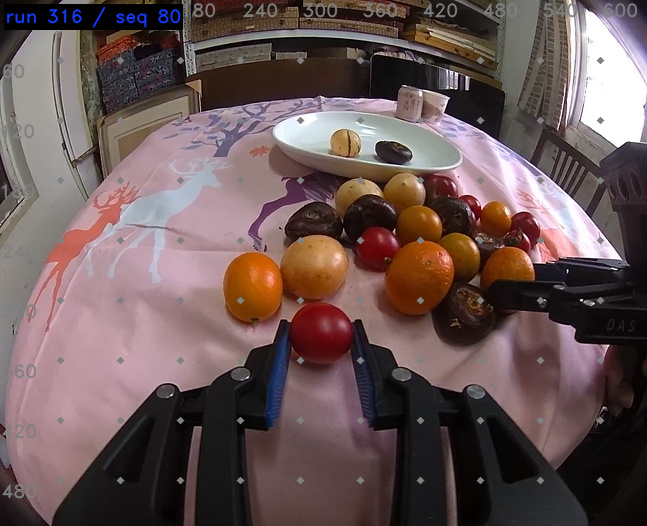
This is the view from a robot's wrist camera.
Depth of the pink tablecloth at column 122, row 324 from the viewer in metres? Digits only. 0.128
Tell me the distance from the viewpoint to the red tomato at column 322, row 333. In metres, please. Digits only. 0.107
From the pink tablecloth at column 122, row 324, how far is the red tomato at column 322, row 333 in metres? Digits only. 0.140
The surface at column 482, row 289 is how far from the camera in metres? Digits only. 0.145
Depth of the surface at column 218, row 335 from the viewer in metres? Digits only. 0.134
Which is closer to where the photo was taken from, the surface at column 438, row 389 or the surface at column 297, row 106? surface at column 438, row 389
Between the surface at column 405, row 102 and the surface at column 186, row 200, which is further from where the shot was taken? surface at column 405, row 102
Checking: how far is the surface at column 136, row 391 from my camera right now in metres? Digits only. 0.102
